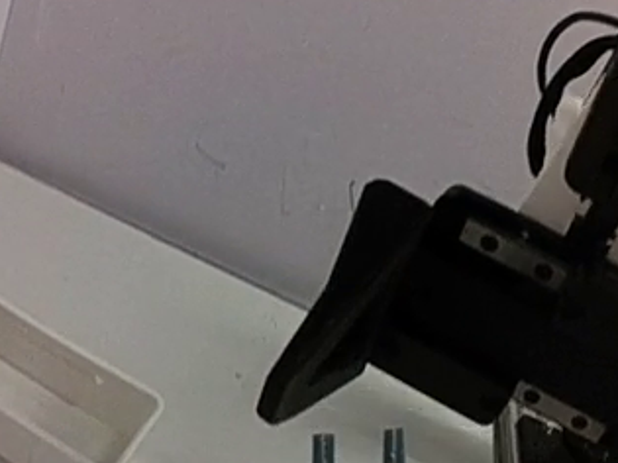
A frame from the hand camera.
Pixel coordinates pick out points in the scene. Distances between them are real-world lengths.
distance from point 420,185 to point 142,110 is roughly 0.335 meters
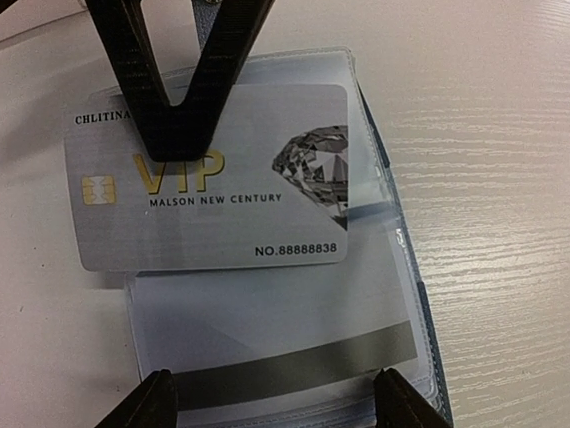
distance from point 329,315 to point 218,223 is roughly 0.044 meters
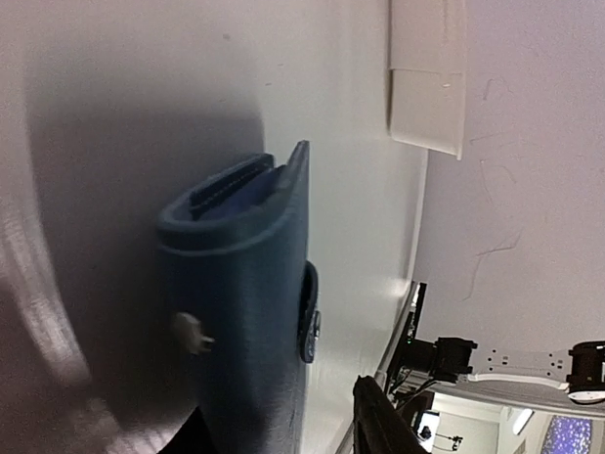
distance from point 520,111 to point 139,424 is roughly 0.702 meters
